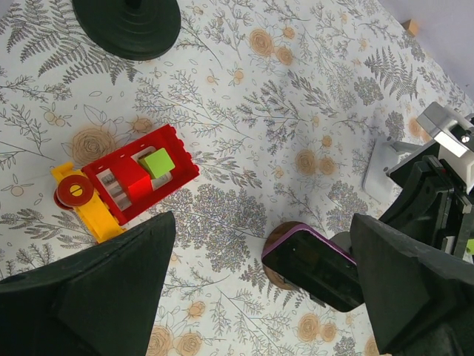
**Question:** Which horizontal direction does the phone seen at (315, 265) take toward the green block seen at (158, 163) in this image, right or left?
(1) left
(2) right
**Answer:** 1

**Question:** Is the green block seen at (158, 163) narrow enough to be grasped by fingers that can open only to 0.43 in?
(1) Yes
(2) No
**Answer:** 2

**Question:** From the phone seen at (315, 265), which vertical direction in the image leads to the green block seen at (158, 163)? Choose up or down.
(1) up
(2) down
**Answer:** 1

